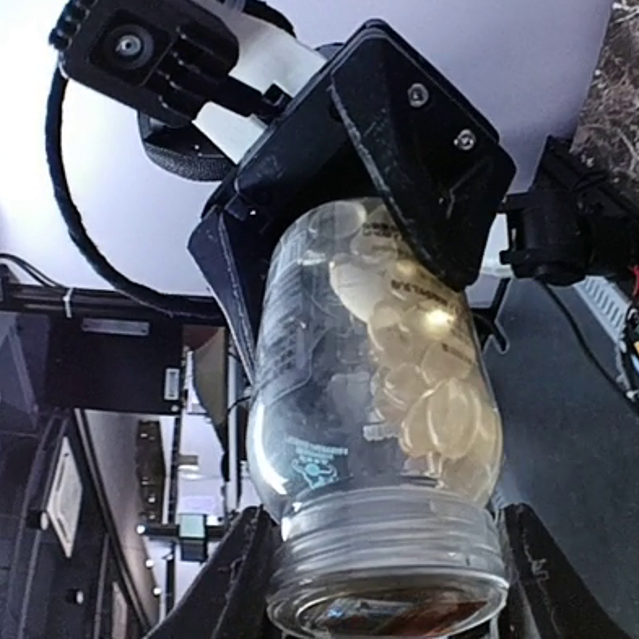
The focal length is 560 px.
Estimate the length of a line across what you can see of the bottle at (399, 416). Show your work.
Actual span ≈ 4.5 cm
Edge pixels: (251, 422), (497, 413)
Span in pixels = √((497 - 251)² + (422 - 413)²) = 246 px
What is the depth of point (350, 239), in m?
0.127
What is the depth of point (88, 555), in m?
4.480
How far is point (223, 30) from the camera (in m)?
0.153
